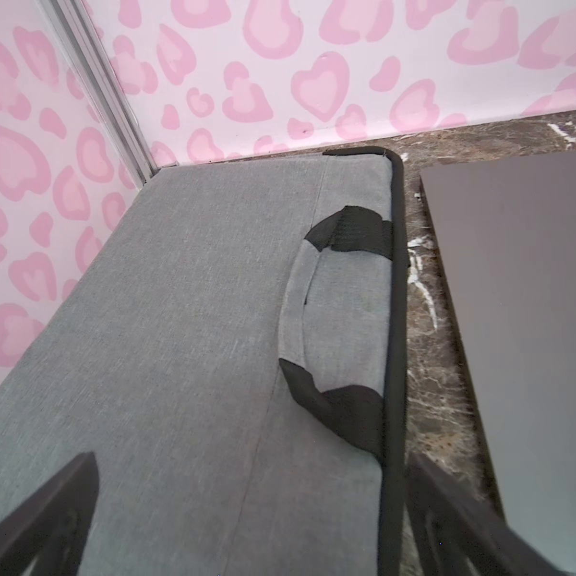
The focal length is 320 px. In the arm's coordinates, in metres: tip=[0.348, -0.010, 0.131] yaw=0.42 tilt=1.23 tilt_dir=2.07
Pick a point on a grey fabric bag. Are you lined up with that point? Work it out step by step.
Grey fabric bag: pixel (149, 378)
Spot straight below the gripper: (288, 523)
Gap right in the picture: about -0.095 m
Gap up in the picture: about 0.085 m
Picture right, in the arm's axes = (cos(yaw), sin(yaw)) = (cos(0.42), sin(0.42)) = (0.913, 0.408)
Picture up, in the arm's axes = (-sin(yaw), cos(yaw)) = (-0.408, 0.913)
Move = gap right * picture right + gap up * picture up = -0.095 * (0.913, 0.408) + 0.085 * (-0.408, 0.913) = (-0.121, 0.039) m
Target = tip + move = (0.348, -0.010) + (-0.121, 0.039) = (0.227, 0.029) m
Length of the move = sqrt((-0.121)^2 + 0.039^2) = 0.127 m
Lined up (within 0.02 m)? 0.127 >= 0.02, so no
